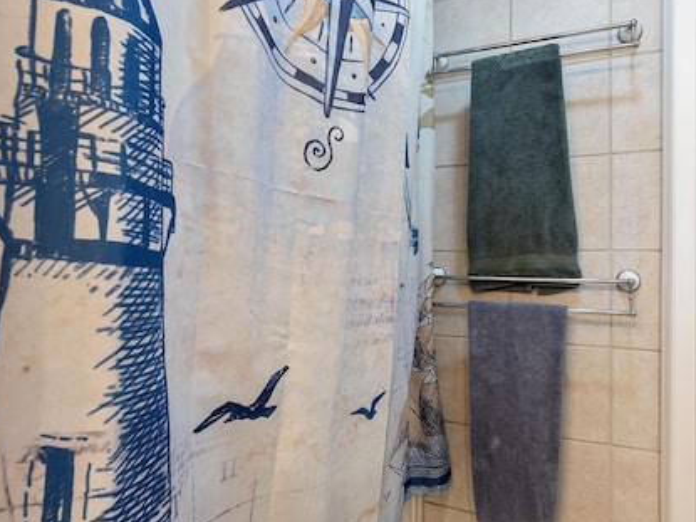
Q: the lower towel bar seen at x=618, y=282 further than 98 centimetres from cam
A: Yes.
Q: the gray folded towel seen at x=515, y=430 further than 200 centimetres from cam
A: No.
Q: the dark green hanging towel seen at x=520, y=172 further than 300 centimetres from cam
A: No.
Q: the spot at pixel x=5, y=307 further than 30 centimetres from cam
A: Yes.
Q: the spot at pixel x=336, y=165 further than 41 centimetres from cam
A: Yes.
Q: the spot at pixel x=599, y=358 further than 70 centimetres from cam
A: Yes.
